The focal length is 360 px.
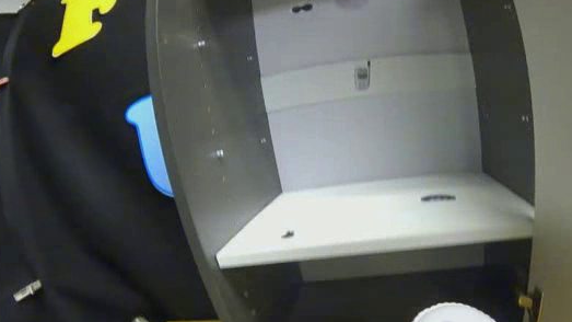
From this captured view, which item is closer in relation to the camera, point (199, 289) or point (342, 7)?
point (342, 7)

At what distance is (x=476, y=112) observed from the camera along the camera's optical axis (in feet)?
1.718

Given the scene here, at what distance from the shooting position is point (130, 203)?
788 mm

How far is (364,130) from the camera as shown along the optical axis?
57.9 cm

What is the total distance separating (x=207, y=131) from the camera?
0.402 metres

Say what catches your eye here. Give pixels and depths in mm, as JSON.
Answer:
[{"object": "open shoe cabinet", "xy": [347, 134], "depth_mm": 587}]

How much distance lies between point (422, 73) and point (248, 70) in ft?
0.882

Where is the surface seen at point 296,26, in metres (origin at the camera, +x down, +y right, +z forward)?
(-0.267, 0.003, 0.579)

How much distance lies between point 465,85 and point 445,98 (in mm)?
41

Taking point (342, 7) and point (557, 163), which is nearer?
point (557, 163)

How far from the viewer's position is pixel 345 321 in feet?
1.557

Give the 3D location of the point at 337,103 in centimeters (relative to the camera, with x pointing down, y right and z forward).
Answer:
(-11.0, 7.8, 58.3)

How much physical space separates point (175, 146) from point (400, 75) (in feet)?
1.240

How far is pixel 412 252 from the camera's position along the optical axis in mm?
585

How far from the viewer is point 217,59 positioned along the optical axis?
0.450 m

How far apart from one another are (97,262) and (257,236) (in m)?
0.635

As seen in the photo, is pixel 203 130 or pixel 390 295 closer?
pixel 203 130

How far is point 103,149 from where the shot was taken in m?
0.797
